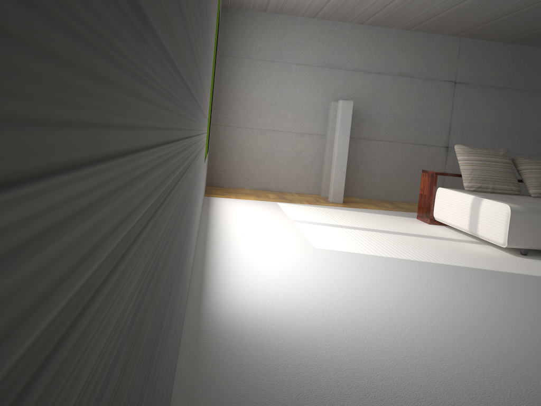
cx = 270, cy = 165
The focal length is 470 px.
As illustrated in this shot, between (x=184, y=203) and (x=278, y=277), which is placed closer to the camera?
(x=184, y=203)

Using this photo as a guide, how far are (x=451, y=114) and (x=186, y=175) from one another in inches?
325

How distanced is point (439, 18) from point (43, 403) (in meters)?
8.26

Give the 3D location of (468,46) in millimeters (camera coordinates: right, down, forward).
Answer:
(3700, -2215, 8710)

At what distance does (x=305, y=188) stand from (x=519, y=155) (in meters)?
4.22

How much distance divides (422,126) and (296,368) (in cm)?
740

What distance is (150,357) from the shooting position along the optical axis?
0.78 meters

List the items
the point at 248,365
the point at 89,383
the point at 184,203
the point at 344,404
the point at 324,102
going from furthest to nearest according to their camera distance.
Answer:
the point at 324,102, the point at 248,365, the point at 344,404, the point at 184,203, the point at 89,383

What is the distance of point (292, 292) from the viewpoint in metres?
3.01

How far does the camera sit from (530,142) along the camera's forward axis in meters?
8.99

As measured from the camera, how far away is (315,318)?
2.61 metres

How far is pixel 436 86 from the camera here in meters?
8.69

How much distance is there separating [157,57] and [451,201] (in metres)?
5.85

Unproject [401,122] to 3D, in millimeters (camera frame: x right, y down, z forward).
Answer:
(2426, -792, 8663)

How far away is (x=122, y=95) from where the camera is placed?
0.37 metres

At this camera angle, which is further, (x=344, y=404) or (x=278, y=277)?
(x=278, y=277)

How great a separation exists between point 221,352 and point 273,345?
270 mm

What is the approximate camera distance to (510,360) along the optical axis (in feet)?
7.58

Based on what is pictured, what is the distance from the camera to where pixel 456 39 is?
8668 millimetres

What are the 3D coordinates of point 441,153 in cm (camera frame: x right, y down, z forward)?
(322, -23, 880)

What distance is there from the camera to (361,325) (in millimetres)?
2567

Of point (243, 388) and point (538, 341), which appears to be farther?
point (538, 341)

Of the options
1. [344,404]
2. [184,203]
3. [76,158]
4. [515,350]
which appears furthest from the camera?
[515,350]
